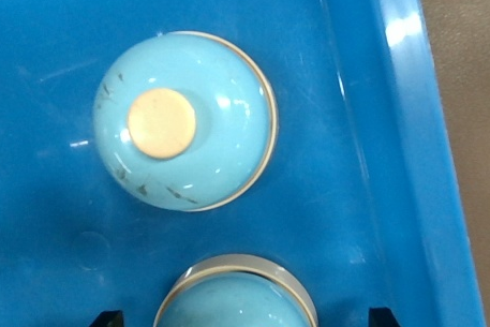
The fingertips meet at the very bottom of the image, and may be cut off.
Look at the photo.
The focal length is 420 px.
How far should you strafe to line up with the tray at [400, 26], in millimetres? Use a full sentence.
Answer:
The sideways correction needed to align the end effector with the tray at [400, 26] is 48 mm to the right.
